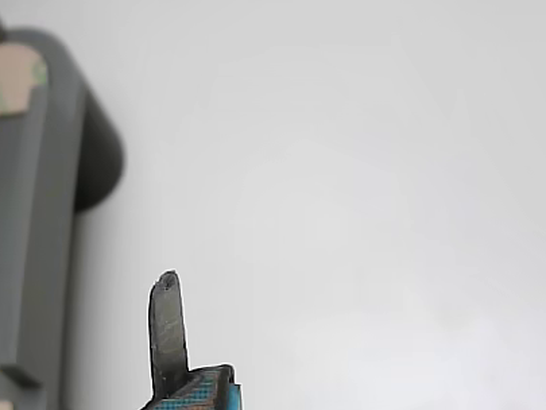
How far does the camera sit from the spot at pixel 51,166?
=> It's about 26.9 cm away.
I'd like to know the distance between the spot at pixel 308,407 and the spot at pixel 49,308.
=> Best guess: 8.3 cm.
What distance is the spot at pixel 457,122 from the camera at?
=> Maybe 30.3 cm.
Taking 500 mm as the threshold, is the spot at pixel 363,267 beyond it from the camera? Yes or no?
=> No
